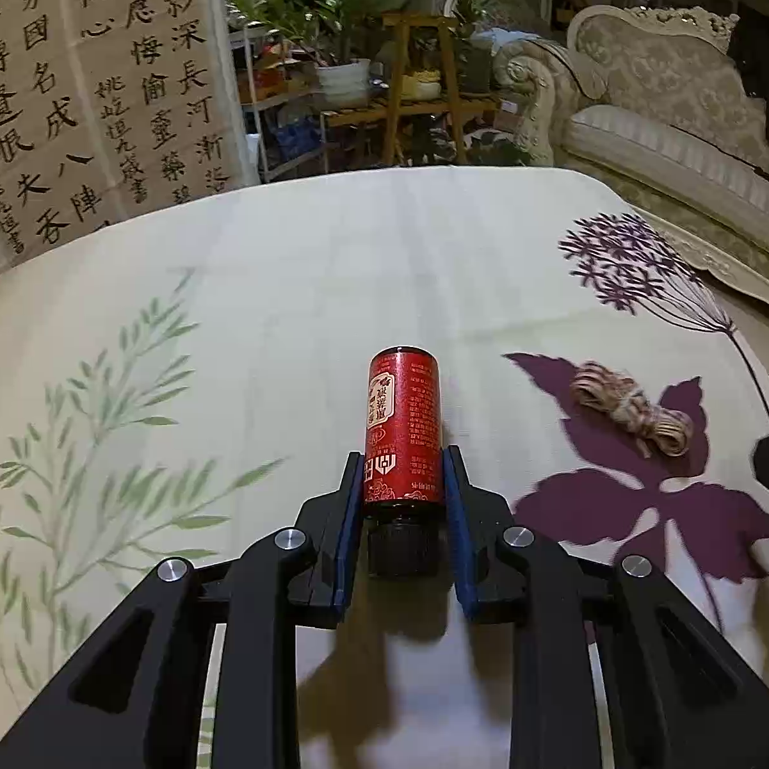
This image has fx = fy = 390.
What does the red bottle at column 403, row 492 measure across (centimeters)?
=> 2.1 centimeters
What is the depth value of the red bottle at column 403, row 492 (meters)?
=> 0.099 meters
